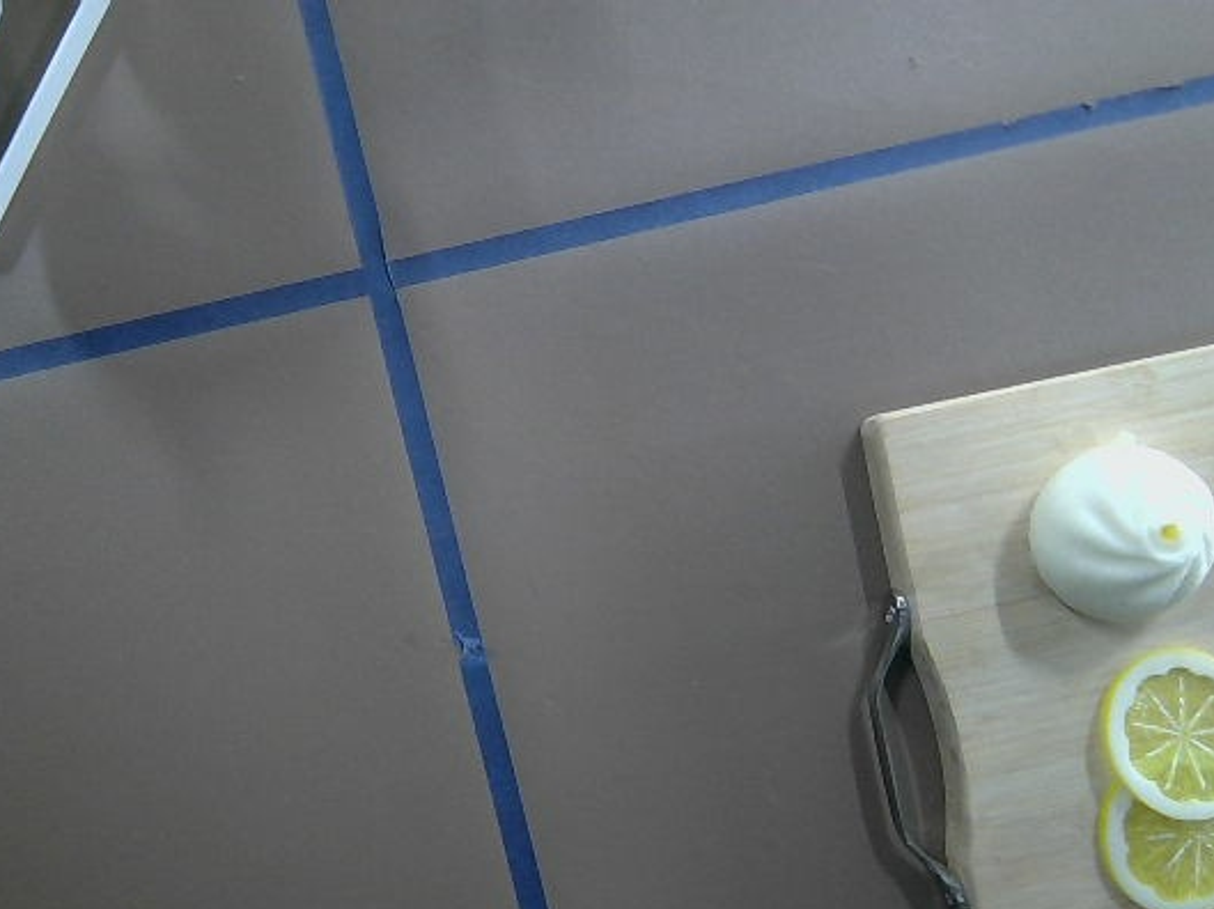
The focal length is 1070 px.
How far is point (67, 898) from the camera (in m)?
0.373
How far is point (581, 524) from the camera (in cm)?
38.2
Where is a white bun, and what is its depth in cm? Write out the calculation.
Position in the image: (1125, 529)
Edge pixels: (1054, 596), (1192, 470)
Span in the image = sqrt((1192 - 1054)**2 + (596 - 470)**2) = 187 px
True span ~ 5.9 cm
Distance = focal length * true span / span in the image = 1070 * 5.9 / 187 = 33.8 cm
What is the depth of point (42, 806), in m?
0.372
